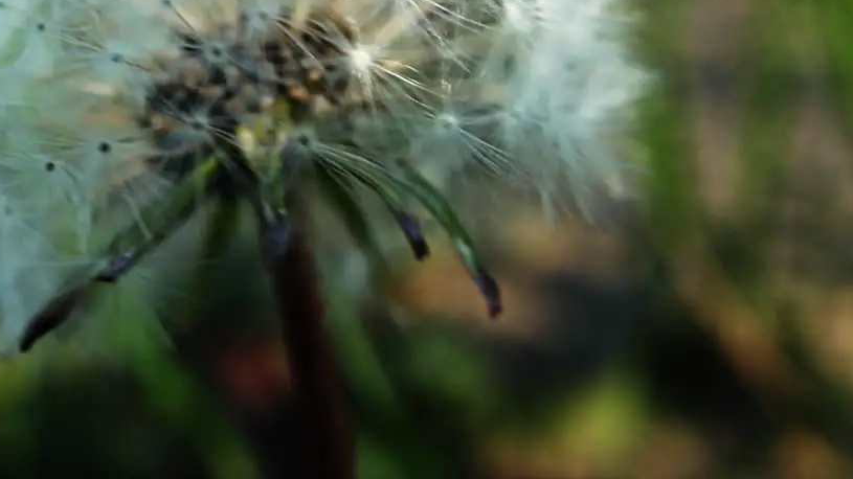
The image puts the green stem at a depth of 10 cm.
